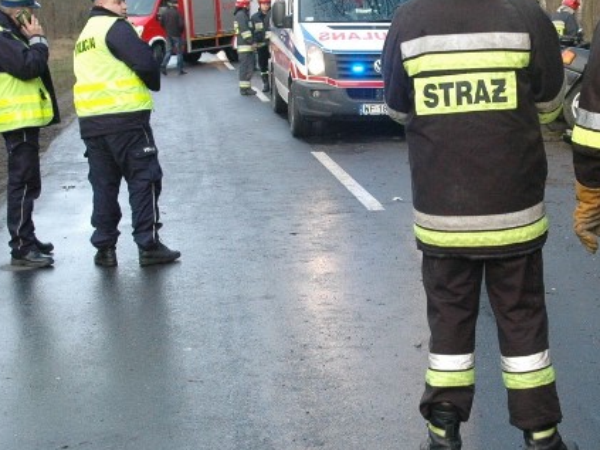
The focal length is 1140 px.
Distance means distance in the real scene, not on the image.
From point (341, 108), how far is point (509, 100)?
415 inches

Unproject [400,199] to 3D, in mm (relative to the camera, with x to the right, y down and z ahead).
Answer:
(926, -235, 10469)

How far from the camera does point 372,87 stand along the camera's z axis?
14506 mm

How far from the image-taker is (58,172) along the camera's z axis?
1326 cm

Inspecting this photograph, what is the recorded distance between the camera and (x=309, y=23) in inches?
597

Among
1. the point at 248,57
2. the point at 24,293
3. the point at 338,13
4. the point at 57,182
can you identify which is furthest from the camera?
the point at 248,57

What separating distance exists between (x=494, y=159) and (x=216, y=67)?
91.9 feet

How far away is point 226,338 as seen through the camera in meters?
6.32

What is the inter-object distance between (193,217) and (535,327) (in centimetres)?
614

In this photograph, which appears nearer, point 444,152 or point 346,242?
point 444,152

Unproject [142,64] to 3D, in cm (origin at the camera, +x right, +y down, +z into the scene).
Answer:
(-108, -111, 795)

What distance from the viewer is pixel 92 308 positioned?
7.14 metres

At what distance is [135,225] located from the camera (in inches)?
324

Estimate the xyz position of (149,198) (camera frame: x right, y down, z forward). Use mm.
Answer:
(-1069, -193, 8232)

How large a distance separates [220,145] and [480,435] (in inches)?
423

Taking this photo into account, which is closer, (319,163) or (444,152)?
(444,152)

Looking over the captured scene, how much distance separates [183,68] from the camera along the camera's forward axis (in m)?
30.7

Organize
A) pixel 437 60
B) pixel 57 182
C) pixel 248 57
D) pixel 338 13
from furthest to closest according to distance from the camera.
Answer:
1. pixel 248 57
2. pixel 338 13
3. pixel 57 182
4. pixel 437 60

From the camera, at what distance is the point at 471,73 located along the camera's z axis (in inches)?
159

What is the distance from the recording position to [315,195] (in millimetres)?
10968

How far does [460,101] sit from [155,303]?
141 inches

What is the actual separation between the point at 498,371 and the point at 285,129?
1133cm

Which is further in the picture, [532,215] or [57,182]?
[57,182]
